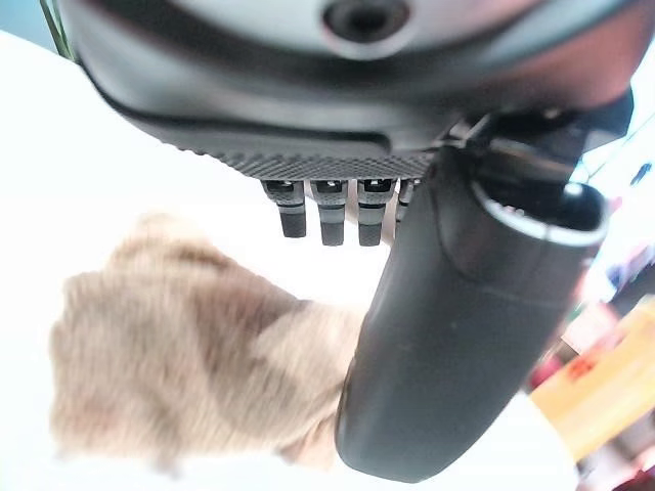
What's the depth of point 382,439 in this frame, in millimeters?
Estimated at 91 millimeters.

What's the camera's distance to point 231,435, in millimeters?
Around 112 millimeters.

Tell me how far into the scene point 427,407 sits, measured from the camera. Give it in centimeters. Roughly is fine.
I'd estimate 8 centimeters.

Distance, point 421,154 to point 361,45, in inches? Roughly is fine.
approx 1 inch

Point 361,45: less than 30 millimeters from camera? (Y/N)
N.

